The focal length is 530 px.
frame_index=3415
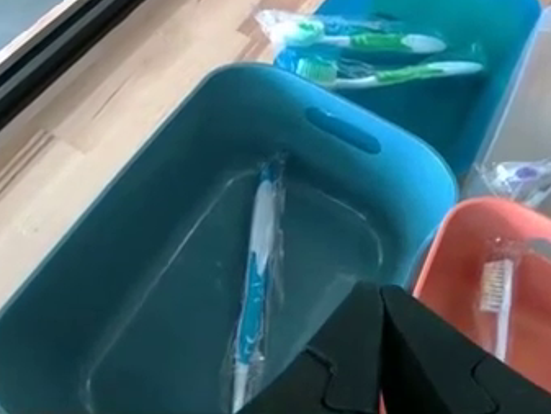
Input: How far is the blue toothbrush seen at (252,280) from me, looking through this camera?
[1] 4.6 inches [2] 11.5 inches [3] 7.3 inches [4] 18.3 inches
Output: 2
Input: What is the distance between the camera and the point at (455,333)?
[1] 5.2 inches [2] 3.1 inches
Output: 2
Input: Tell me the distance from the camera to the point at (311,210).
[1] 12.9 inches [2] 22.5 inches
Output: 1
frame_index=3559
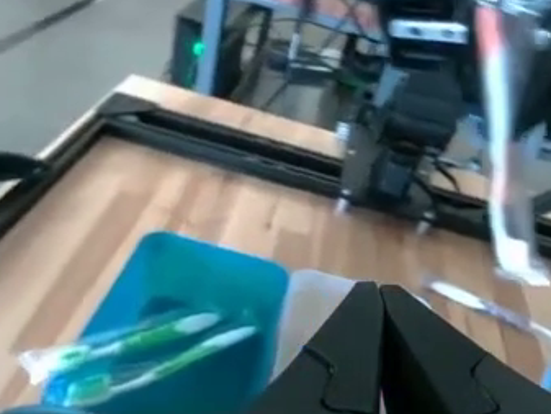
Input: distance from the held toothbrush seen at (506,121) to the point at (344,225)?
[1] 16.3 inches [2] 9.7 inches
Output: 1
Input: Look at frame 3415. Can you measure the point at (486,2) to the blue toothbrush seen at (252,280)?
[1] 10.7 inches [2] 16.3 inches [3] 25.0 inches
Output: 1
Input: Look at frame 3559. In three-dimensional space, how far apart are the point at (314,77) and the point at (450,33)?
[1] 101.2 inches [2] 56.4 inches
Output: 1
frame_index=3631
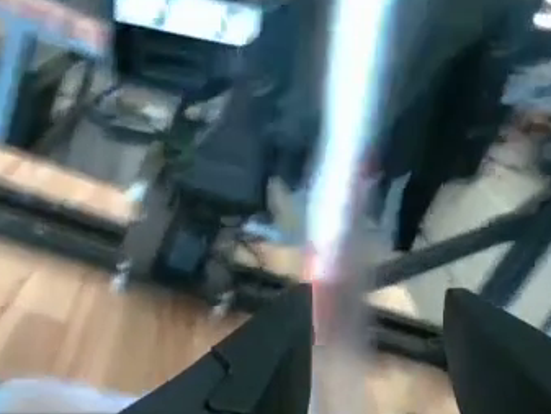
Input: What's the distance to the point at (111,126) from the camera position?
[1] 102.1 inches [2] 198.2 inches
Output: 1
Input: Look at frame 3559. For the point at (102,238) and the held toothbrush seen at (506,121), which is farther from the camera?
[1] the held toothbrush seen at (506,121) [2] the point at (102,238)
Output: 2
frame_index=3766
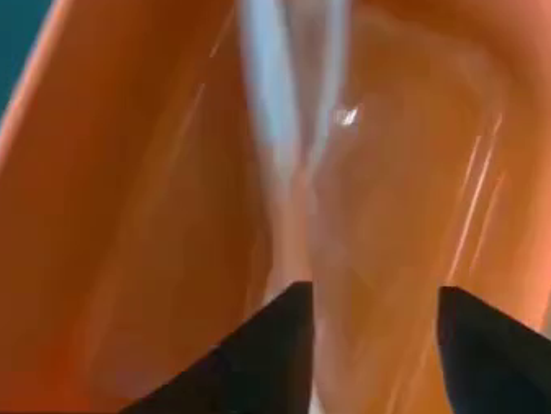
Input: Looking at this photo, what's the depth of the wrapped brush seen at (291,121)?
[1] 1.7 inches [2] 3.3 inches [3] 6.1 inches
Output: 3
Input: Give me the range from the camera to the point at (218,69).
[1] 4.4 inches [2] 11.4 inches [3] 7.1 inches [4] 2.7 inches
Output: 3
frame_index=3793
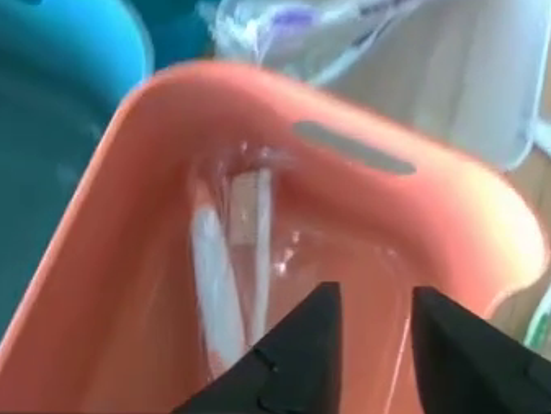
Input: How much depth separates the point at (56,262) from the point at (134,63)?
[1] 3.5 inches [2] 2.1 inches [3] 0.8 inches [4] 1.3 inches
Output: 4
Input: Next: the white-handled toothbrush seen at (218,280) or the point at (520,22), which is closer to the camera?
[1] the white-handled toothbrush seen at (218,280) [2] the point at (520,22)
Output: 1
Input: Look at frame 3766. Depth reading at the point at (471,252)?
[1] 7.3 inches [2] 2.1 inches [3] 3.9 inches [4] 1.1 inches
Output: 1
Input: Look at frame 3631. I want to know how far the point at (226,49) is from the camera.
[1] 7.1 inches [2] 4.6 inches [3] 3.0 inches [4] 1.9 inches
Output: 1
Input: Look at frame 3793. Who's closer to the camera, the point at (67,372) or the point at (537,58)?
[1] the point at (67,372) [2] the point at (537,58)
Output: 1
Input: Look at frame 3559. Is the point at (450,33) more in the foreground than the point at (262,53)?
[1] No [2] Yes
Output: 2
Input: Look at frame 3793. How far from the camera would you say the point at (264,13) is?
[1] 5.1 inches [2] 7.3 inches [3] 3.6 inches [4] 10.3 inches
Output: 2
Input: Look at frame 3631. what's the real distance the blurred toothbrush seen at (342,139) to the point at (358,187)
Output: 0.4 inches
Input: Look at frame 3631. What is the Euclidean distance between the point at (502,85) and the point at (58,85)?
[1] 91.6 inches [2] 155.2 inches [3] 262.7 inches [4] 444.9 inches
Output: 1
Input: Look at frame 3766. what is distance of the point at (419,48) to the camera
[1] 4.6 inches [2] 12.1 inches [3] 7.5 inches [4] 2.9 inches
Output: 3
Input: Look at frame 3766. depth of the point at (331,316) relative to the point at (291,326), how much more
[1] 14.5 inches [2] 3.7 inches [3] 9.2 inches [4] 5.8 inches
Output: 2
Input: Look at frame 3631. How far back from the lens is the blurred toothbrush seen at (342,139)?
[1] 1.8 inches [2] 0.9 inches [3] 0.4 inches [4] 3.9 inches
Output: 4
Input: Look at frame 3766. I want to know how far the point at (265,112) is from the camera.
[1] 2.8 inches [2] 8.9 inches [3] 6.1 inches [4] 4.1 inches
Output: 3
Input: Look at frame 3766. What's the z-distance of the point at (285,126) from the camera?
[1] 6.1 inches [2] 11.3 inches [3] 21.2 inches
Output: 1
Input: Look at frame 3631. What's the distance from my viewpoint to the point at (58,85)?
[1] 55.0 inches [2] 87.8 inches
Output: 2
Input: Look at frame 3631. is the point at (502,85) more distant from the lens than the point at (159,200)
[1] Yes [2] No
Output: 2
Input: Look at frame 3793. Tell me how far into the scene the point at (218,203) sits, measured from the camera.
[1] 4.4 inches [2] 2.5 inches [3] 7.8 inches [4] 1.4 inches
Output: 3
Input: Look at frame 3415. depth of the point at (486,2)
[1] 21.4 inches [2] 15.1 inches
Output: 2
